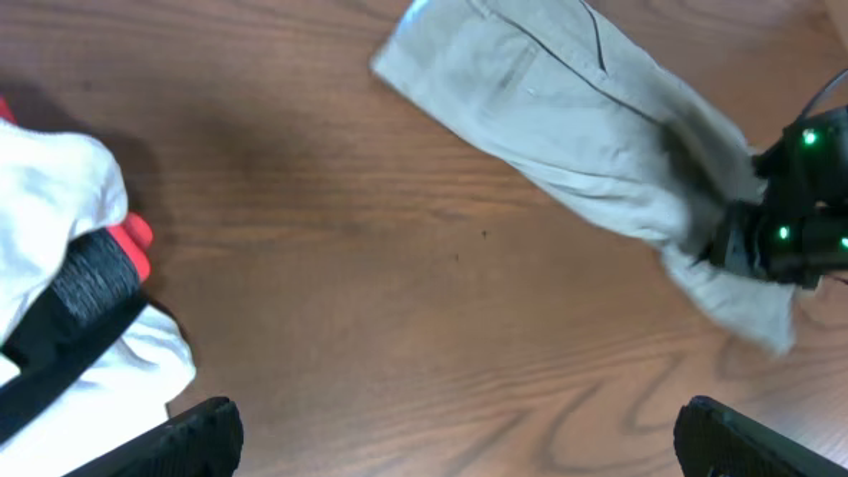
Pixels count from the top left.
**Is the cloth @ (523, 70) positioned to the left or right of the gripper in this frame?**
Right.

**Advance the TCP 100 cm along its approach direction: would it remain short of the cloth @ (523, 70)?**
No.

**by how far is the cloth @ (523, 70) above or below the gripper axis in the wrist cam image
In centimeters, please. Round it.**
3 cm up.

